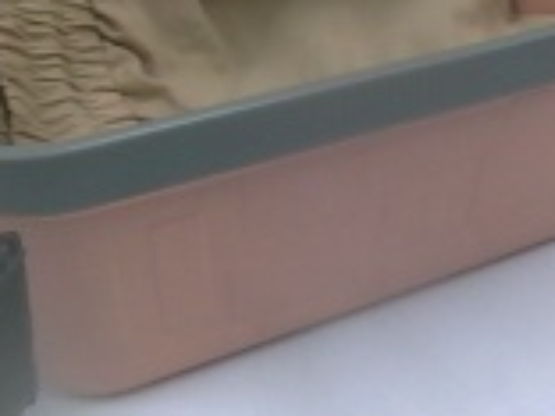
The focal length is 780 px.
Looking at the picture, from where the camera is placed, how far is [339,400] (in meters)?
0.215

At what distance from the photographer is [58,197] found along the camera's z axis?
157 millimetres

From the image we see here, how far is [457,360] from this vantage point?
0.224 meters

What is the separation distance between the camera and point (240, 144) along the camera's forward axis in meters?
0.167

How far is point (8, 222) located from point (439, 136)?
105 mm

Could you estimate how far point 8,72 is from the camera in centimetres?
23.6

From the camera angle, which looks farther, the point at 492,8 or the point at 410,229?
the point at 492,8

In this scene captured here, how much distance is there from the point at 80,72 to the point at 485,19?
6.85 inches

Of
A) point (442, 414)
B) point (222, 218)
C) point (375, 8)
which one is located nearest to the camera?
point (222, 218)

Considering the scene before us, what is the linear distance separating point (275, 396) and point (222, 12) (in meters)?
0.163

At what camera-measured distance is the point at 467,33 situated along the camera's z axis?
12.38 inches

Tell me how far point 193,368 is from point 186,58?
0.125 metres

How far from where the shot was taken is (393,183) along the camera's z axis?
0.201 metres

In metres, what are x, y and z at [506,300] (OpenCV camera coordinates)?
(0.073, 0.029, 0.241)

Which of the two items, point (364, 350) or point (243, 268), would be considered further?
point (364, 350)

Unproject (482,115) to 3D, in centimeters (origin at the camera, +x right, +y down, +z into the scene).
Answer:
(5.3, -2.4, 19.8)

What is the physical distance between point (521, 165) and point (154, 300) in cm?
11.0

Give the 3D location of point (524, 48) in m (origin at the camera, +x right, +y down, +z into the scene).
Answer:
(0.060, -0.039, 0.186)

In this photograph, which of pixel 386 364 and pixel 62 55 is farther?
pixel 62 55

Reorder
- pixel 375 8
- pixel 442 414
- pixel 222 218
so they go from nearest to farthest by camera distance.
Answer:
pixel 222 218, pixel 442 414, pixel 375 8

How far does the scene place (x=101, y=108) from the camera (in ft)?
0.843

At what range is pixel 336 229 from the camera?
20.3 centimetres

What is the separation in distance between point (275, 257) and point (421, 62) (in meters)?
0.062
